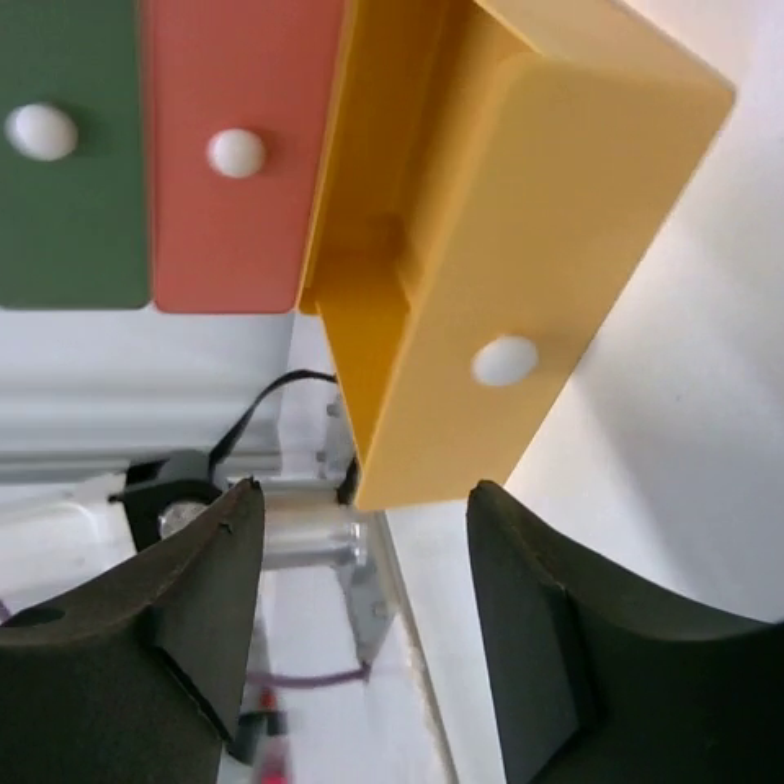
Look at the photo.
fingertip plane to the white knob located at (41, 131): 153 mm.
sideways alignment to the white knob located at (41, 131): Left 122 mm.
